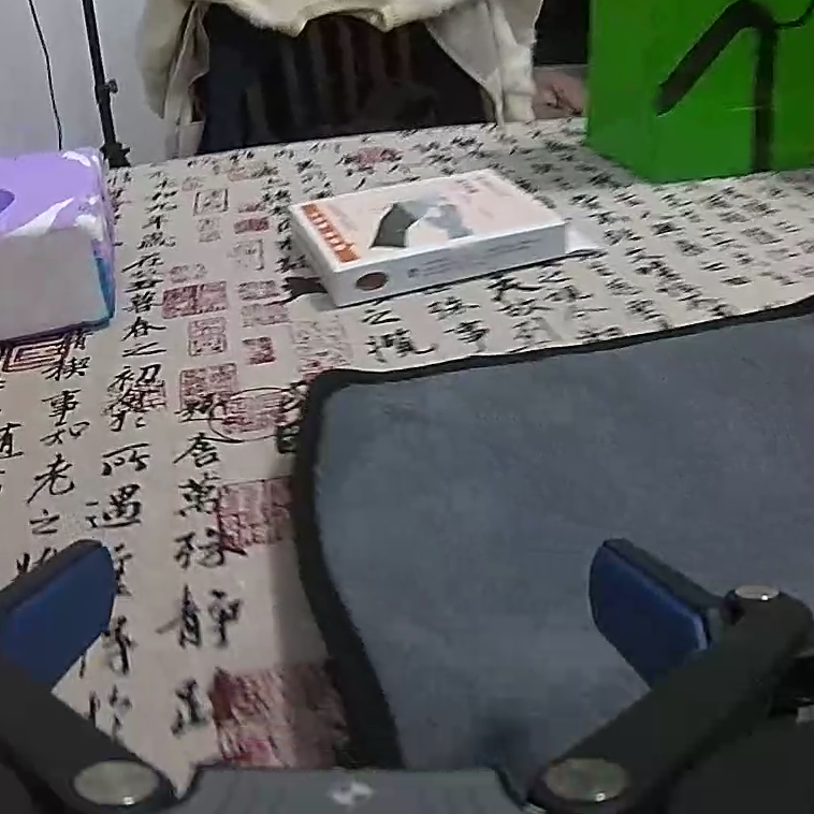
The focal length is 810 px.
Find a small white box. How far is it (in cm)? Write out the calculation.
Pixel: (397, 238)
Endpoints: (307, 257), (547, 206)
Apparent span = √((547 - 307)² + (257 - 206)²) = 245 px
True span ≈ 13.6 cm
Distance = focal length × true span / apparent span = 810 × 13.6 / 245 = 45.0 cm
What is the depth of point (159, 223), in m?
0.514
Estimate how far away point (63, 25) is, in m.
1.459
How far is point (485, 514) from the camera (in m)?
0.245
